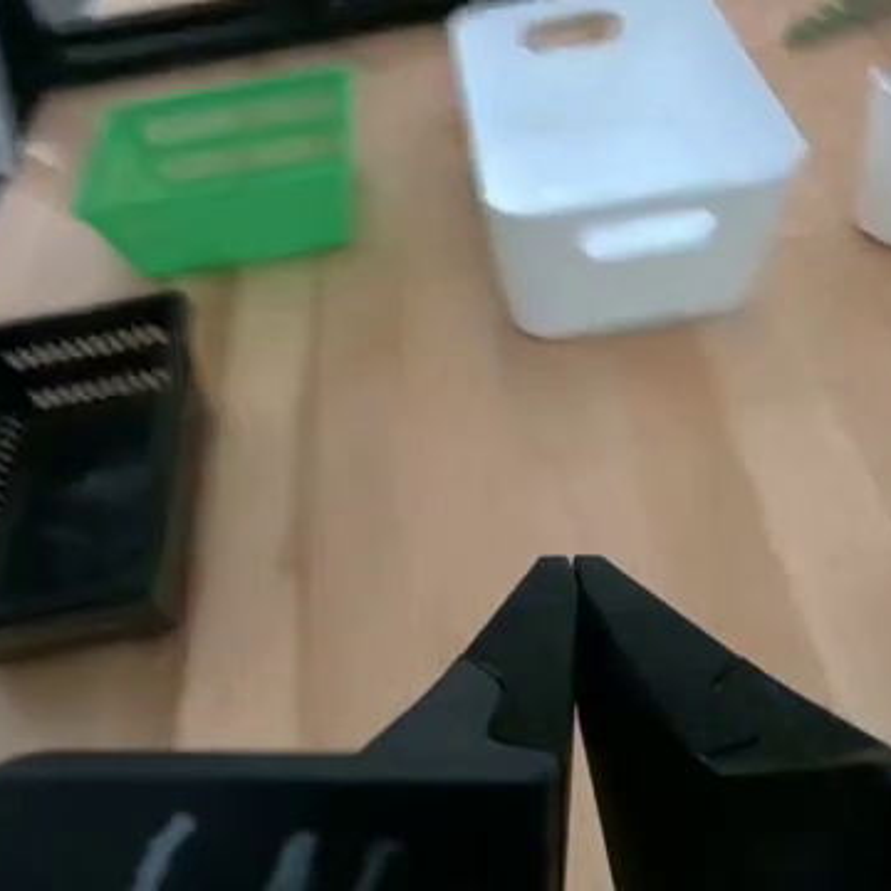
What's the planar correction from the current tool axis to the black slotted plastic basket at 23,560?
left 21 centimeters; down 11 centimeters
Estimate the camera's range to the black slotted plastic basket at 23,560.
~34 centimeters
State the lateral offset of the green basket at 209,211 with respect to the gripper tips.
left 16 centimeters
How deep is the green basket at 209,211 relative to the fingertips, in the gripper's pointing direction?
~34 centimeters
